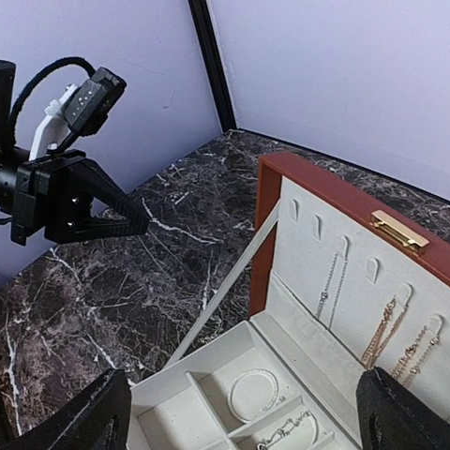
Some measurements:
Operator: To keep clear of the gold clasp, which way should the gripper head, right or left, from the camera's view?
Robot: left
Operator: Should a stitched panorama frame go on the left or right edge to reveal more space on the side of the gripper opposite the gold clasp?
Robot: left
